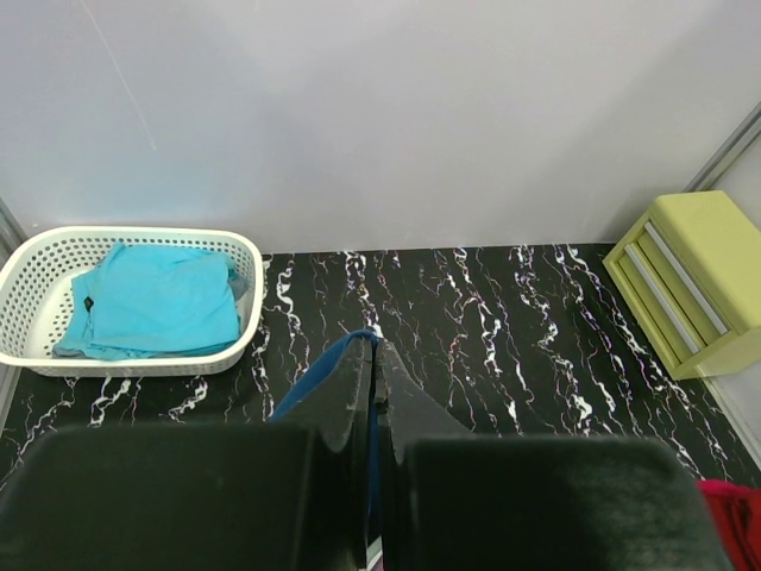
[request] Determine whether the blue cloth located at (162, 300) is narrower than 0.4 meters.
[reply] yes
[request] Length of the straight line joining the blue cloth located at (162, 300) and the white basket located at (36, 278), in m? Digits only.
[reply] 0.197
